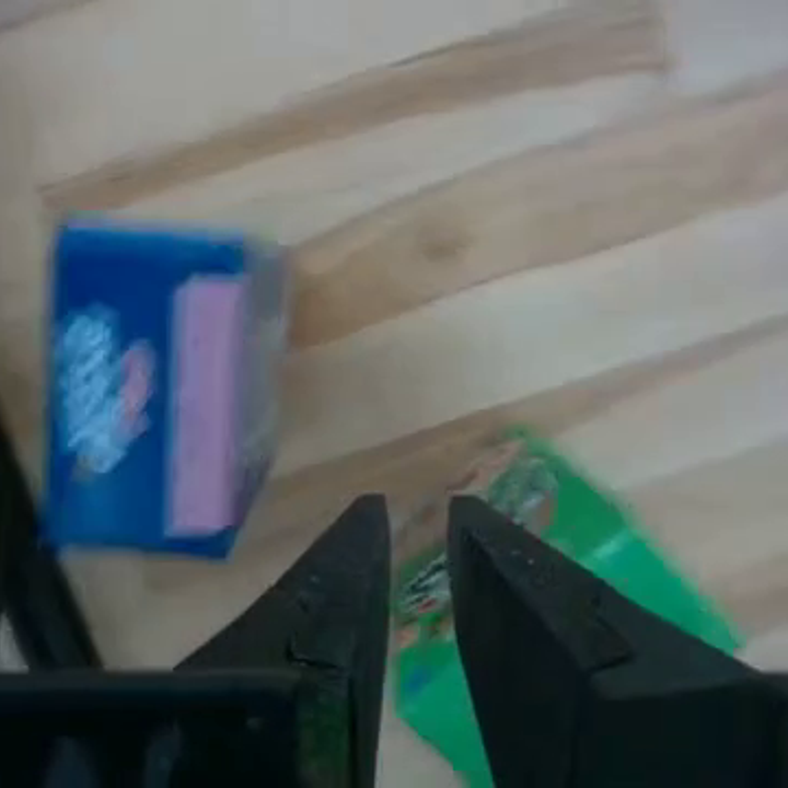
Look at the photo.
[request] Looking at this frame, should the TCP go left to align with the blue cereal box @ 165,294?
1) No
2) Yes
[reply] 2
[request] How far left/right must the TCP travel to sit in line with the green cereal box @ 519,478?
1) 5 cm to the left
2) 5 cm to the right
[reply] 2
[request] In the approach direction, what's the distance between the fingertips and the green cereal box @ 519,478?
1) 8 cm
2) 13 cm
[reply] 2
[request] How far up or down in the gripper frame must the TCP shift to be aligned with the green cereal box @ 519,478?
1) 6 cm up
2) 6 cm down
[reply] 2
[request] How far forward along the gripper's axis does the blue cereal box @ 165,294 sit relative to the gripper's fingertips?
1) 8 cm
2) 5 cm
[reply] 2
